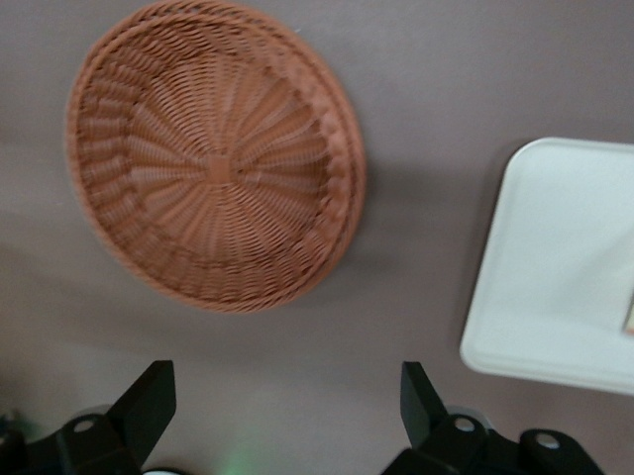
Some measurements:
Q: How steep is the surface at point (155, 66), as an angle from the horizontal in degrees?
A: 55°
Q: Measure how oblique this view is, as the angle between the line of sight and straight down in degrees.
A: 22°
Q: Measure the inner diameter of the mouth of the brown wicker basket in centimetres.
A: 27.5 cm
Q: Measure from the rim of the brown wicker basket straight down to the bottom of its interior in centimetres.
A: 4.5 cm
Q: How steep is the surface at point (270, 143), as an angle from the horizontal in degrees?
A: 1°
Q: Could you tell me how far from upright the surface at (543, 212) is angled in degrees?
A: 90°
